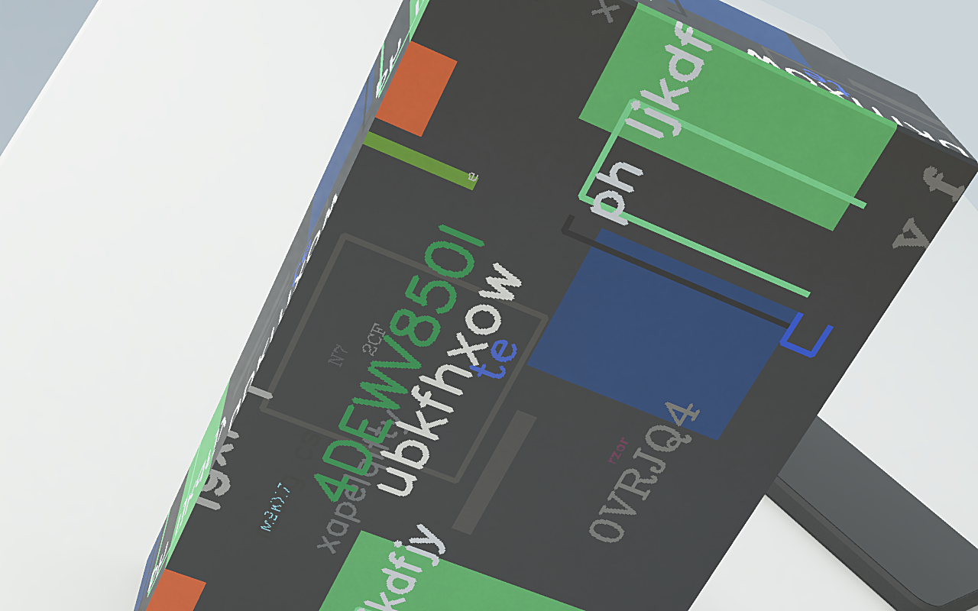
1. Give me the direct distance from the surface at (204, 598) to the surface at (189, 517). Give it in centimeters.
About 1.9 cm, straight-line.
2. Estimate depth: the surface at (493, 557). Give it in centimeters.
The surface at (493, 557) sits about 29.5 cm away.
3. Any idea how far the surface at (221, 447) is from the surface at (315, 360) (centimeters)?
Looks like 2.6 cm.
4. Camera-to-surface at (189, 517) range (centimeters)?
The camera is 28.8 cm from the surface at (189, 517).
5. what is distance of the surface at (221, 447) to the camera
Give it in centimeters.
Roughly 28.1 cm.
6. how far away is the surface at (315, 360) from the camera in this shot
Give it in centimeters.
27.4 cm or so.
7. how far is it the surface at (493, 557) to the surface at (559, 524)
Give it in centimeters.
Roughly 1.5 cm in a straight line.
8. The surface at (204, 598) — depth (centimeters)?
About 29.7 cm from the camera.
